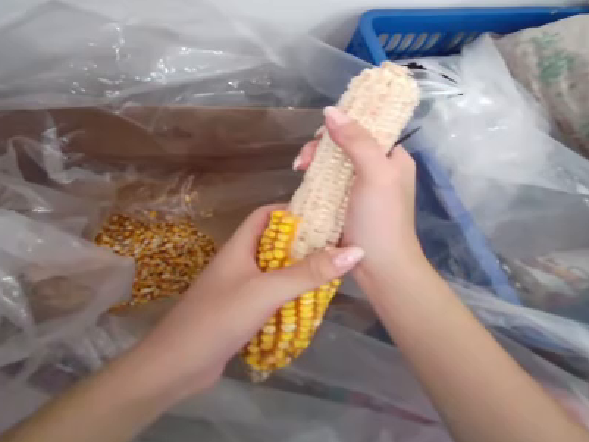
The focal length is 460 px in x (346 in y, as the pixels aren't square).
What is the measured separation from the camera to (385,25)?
19.74 inches

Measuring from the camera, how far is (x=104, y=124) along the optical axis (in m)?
0.561

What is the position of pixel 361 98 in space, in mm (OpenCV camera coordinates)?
(38, -87, 242)

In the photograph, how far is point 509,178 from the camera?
0.410 m

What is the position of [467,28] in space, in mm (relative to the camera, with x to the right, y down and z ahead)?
(226, -320, 531)

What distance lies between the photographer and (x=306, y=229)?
266mm

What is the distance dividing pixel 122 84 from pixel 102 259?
0.226 m

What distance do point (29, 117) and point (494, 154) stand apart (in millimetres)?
457

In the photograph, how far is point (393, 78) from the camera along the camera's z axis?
239mm

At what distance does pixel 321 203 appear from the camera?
0.862 feet

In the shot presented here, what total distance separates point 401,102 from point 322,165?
64 millimetres

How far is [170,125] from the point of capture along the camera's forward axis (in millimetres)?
530

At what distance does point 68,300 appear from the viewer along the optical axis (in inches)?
12.20

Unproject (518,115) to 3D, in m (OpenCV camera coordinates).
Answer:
(0.222, -0.135, 0.441)

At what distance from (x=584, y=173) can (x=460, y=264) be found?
151 millimetres

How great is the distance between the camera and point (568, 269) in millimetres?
548
